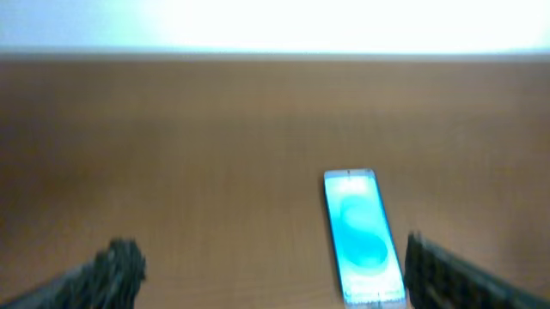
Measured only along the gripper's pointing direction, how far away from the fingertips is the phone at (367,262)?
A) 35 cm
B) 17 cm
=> B
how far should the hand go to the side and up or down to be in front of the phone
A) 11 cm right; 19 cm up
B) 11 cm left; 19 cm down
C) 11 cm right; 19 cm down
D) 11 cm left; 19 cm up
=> C
